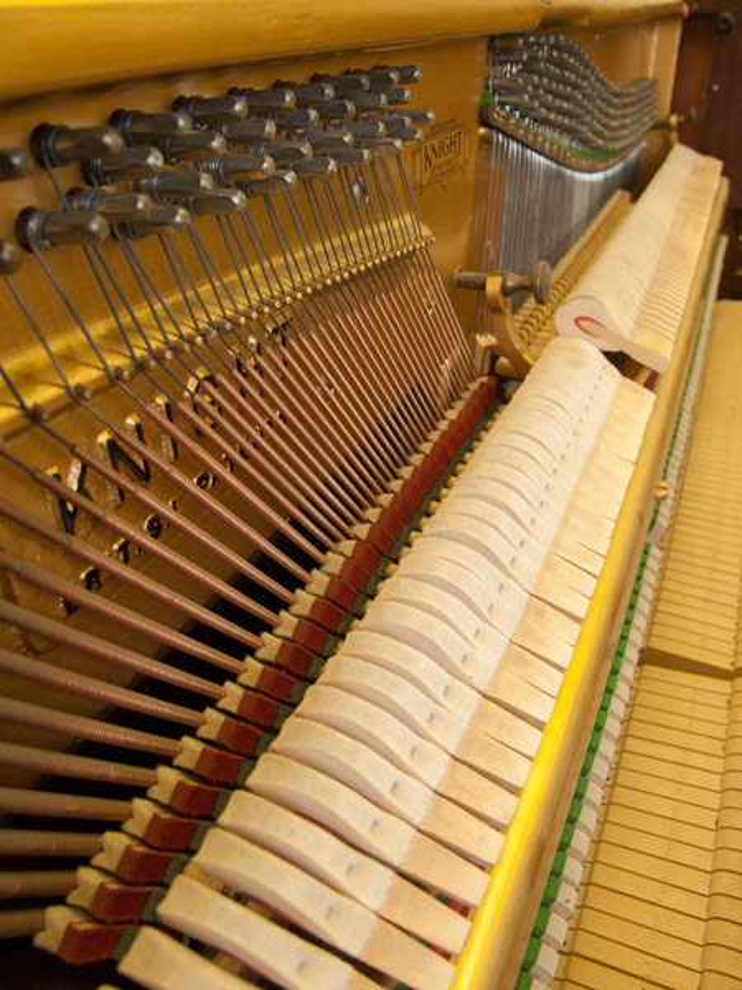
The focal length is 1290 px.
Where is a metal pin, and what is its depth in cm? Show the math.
Location: (58, 228)
Endpoints: (15, 230), (109, 228)
Size in pixels = √((109 - 15)² + (230 - 228)²) = 94 px
Actual size ≈ 2.6 cm
Depth = focal length × actual size / size in pixels = 1290 × 2.6 / 94 = 35.7 cm
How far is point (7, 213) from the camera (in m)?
0.363
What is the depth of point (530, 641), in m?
0.443
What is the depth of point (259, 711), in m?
0.422
